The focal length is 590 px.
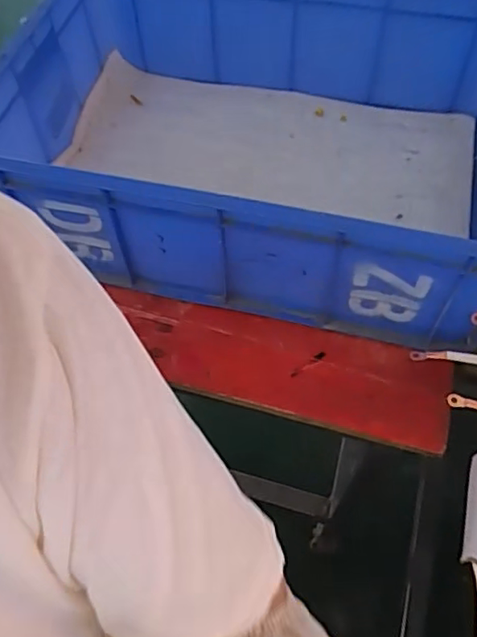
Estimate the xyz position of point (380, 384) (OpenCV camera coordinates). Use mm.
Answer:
(157, 71, 659)

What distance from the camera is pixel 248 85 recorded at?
0.892 meters

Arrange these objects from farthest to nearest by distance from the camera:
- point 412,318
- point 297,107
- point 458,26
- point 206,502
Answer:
point 297,107 → point 458,26 → point 412,318 → point 206,502

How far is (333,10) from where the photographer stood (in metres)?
0.770

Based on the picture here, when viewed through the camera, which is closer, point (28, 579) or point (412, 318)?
point (28, 579)

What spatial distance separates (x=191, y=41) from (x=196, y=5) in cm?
5.8

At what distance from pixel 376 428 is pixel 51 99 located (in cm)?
56.9

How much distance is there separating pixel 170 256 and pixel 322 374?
0.216 m

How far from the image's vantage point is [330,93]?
2.910 feet

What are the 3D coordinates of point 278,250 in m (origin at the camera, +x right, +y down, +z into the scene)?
(0.041, -0.072, 0.599)

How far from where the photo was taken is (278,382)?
0.664 meters

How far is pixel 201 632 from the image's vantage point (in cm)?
26.4

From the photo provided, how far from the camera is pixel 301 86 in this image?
2.909ft

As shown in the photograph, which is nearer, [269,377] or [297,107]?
[269,377]

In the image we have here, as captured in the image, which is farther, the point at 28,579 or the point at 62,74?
the point at 62,74

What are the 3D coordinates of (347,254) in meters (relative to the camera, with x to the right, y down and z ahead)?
(0.107, -0.065, 0.576)

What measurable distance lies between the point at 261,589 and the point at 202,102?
780mm

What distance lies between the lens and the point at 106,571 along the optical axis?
229 millimetres

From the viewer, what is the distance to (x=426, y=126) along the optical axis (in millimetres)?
848

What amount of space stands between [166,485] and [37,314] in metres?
0.094

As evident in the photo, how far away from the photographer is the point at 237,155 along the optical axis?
0.867 m

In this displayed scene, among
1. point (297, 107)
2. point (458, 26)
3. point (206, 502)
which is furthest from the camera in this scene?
point (297, 107)

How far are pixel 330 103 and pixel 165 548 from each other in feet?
2.581
